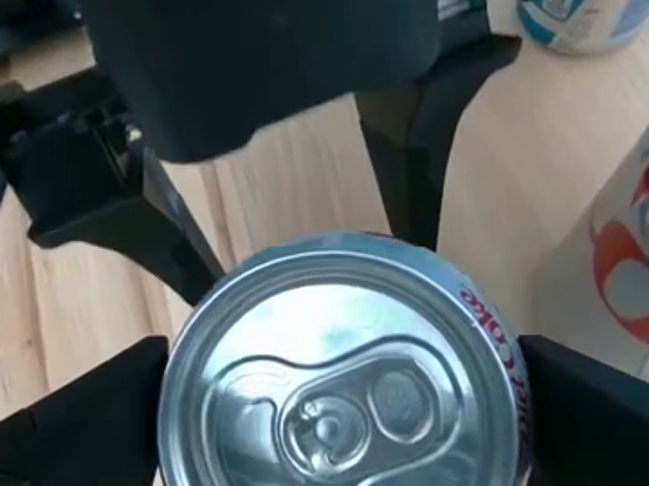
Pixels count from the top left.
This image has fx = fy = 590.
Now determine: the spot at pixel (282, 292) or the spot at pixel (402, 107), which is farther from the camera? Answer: spot at pixel (402, 107)
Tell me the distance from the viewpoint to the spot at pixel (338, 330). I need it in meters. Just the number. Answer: 0.096
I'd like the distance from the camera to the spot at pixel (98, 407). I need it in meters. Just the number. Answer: 0.074
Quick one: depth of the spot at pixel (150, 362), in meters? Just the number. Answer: 0.091
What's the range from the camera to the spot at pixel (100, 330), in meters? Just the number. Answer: 0.391
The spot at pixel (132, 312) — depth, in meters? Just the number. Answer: 0.392
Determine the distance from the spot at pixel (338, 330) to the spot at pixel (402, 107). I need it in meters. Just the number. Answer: 0.076
